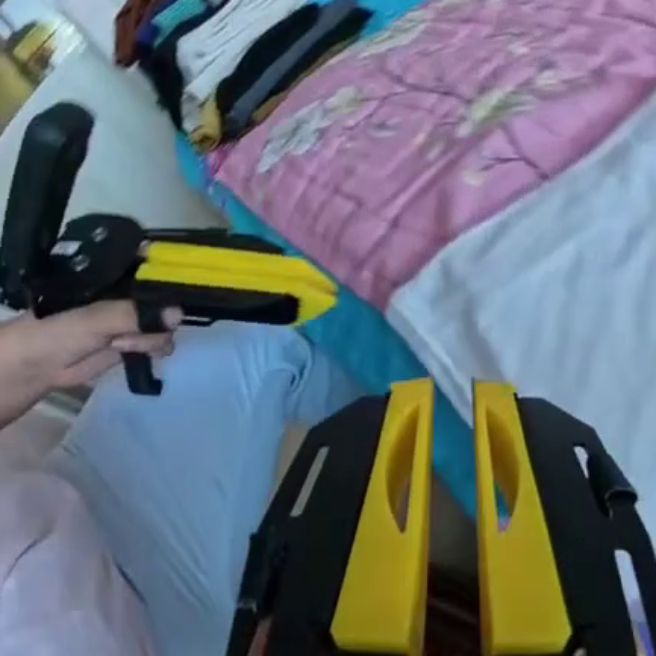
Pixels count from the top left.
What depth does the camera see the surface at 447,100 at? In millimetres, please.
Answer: 464
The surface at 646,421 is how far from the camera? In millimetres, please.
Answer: 199
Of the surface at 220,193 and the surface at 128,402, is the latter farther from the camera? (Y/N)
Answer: N.
